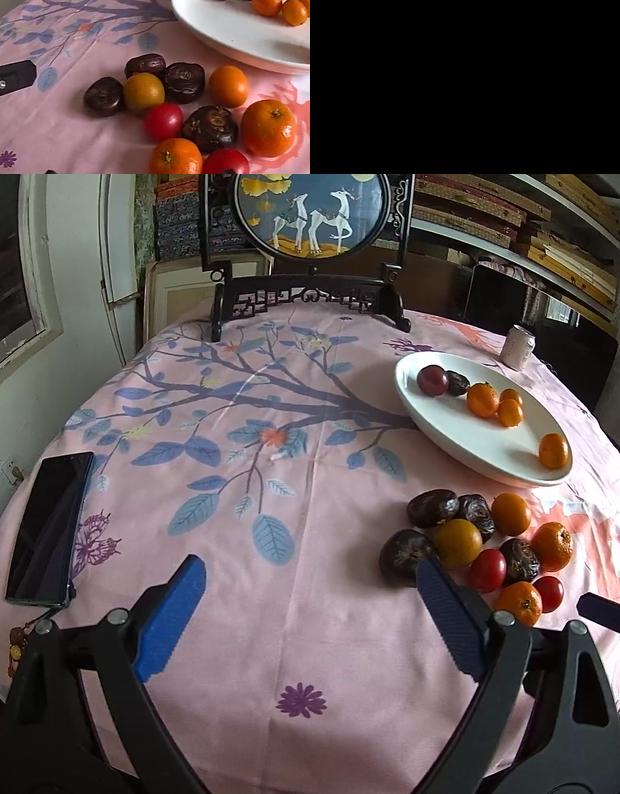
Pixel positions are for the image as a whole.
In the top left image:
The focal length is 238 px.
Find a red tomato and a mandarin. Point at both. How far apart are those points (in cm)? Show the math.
Red tomato: pixel (225, 163), depth ~ 14.7 cm
Mandarin: pixel (175, 165), depth ~ 15.0 cm
Difference across the image ~ 3.4 cm
Depth difference = 15.0 - 14.7 = 0.3 cm
Straight-line distance = sqrt(difference across the image**2 + depth difference**2) = sqrt(3.4**2 + 0.3**2) = 3.4 cm
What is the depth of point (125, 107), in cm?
21.9
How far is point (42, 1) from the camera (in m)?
0.454
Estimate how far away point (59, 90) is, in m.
0.253
